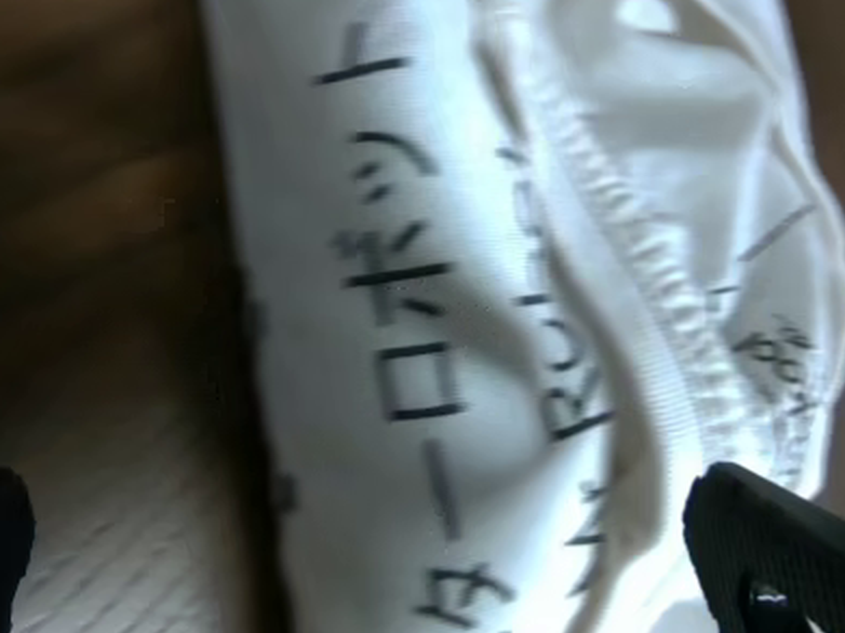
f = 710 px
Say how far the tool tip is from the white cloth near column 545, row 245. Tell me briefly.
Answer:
5 cm, roughly.
